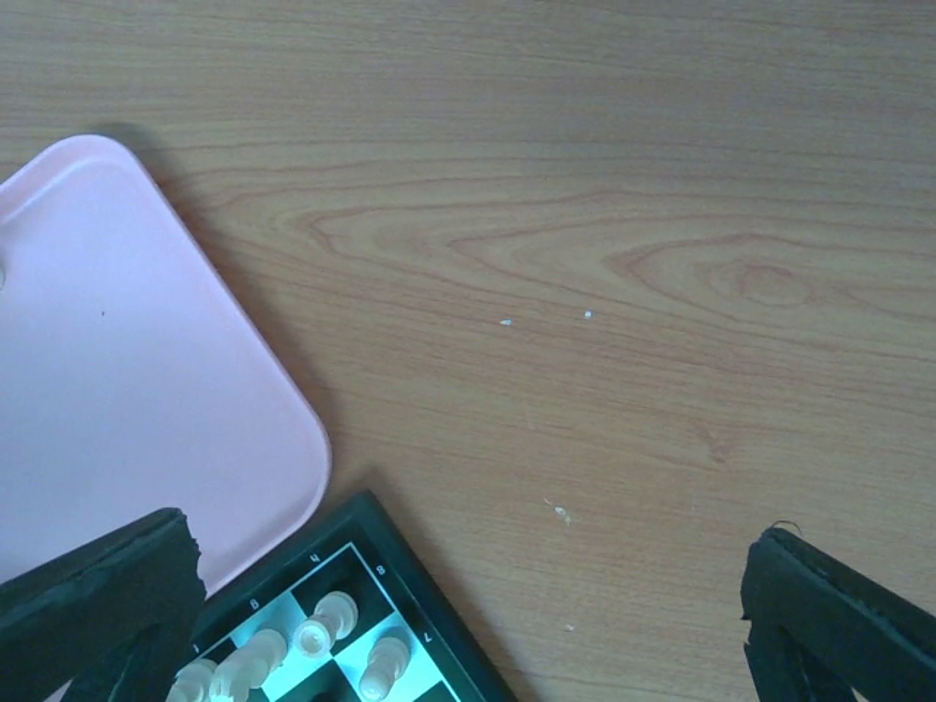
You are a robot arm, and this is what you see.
Euclidean distance to the pink tray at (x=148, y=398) from fingertips: 22.7 centimetres
